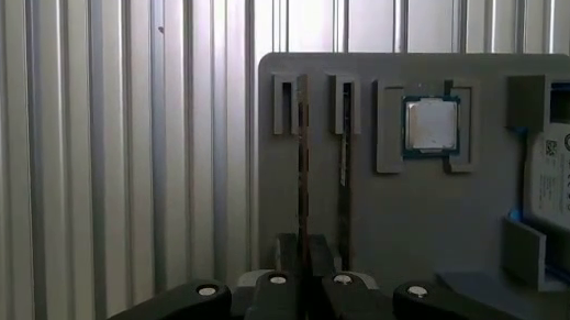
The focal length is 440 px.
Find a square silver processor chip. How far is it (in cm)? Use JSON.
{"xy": [431, 117], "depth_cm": 26.9}
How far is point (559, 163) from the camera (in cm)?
24.9
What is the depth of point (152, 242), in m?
0.286
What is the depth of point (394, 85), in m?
0.270
